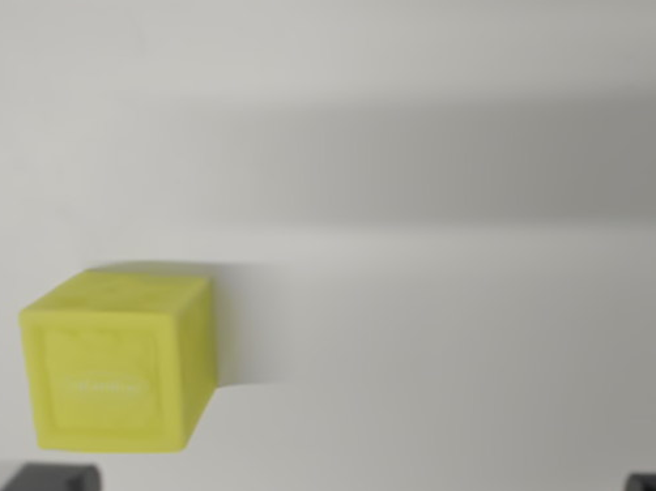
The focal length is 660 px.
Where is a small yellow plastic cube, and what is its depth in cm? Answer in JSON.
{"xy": [118, 342], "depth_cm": 23.7}
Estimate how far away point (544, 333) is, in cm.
28.8
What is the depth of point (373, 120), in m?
0.262
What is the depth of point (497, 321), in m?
0.286
